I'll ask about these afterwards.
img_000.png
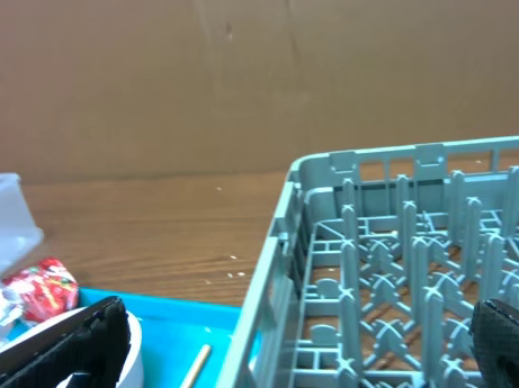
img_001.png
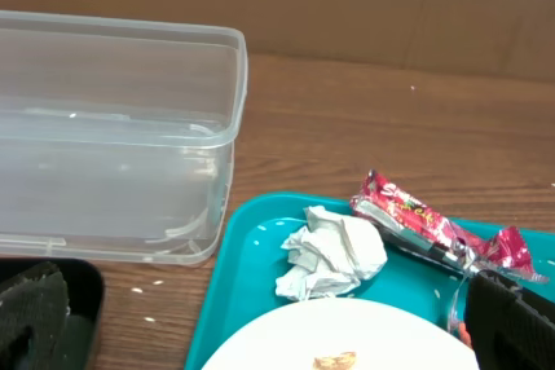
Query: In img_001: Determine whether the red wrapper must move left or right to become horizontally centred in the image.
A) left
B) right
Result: A
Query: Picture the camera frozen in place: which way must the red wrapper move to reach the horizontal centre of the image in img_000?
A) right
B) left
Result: A
